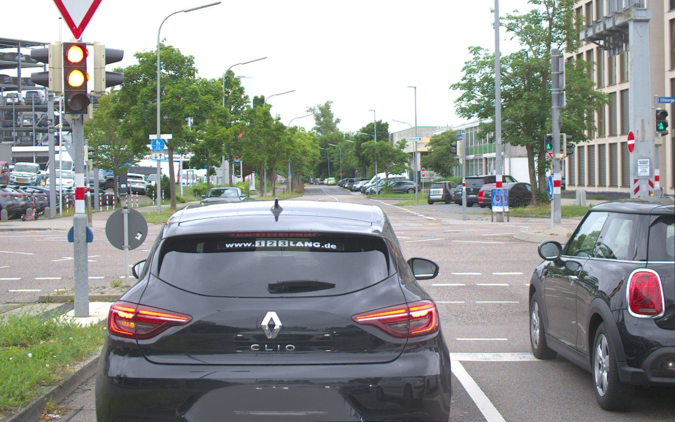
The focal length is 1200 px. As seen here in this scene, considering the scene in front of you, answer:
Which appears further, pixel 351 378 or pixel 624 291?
pixel 624 291

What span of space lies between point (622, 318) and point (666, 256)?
49 centimetres

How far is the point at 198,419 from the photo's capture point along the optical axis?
535cm

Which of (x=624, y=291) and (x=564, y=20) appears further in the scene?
(x=564, y=20)

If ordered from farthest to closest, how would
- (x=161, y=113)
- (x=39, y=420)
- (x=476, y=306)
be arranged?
(x=161, y=113)
(x=476, y=306)
(x=39, y=420)

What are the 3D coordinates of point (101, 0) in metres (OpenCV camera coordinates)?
(-2.66, -2.32, 13.70)

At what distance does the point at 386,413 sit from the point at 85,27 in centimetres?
940

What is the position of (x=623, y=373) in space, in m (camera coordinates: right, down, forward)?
(1.85, 1.06, 7.72)

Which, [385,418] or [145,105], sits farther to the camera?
[145,105]

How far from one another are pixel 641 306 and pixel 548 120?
50.8 meters

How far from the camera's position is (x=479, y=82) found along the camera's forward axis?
57.6 meters

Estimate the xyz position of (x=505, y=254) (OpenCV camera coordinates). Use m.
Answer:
(3.53, 0.97, 24.95)

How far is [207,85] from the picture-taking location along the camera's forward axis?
54.8 metres

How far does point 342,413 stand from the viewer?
17.4 ft

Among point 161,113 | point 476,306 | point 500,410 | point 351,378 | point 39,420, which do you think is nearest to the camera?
point 351,378

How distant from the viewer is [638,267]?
7.91m

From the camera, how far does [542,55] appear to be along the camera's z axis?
5809cm

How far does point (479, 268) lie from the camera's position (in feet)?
71.3

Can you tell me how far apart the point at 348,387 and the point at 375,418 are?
7.5 inches

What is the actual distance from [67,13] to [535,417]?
26.3ft

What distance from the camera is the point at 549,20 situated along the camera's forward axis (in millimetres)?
57751

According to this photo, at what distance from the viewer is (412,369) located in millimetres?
5315

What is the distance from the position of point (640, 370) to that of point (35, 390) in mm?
3908
